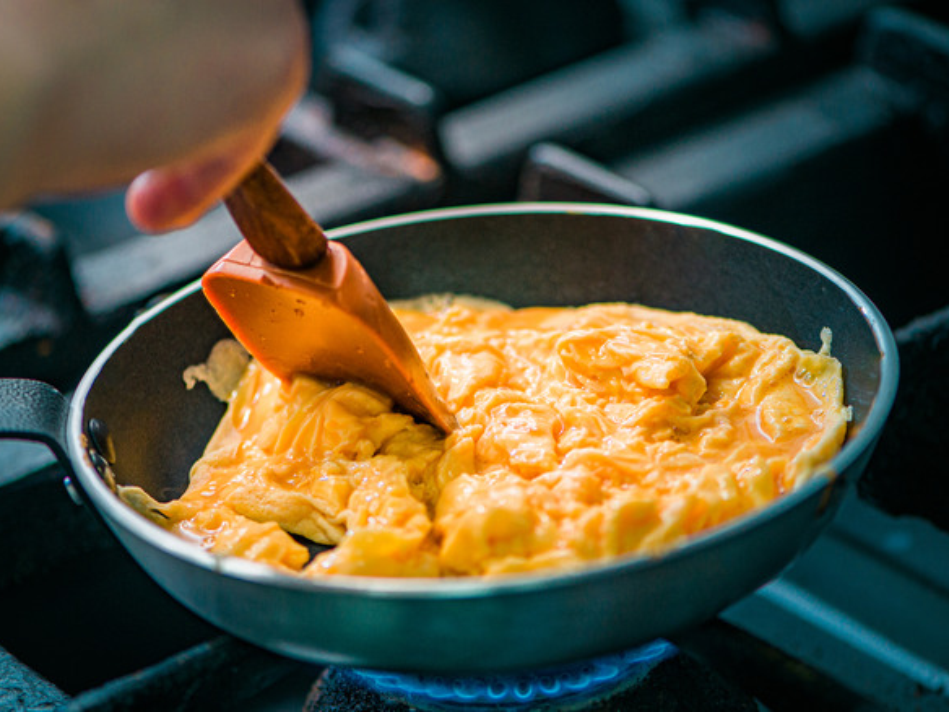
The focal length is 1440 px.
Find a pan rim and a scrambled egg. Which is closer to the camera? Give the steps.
Pan rim: at (515, 579), depth: about 29.4 cm
Scrambled egg: at (515, 449), depth: about 37.5 cm
Comparison: 29.4 < 37.5
Answer: pan rim
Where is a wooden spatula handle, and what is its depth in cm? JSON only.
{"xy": [275, 221], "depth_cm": 36.0}
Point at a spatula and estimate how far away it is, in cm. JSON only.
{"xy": [311, 303], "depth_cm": 36.7}
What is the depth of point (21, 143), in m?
0.287
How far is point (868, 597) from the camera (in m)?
0.460
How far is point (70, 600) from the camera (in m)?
0.449
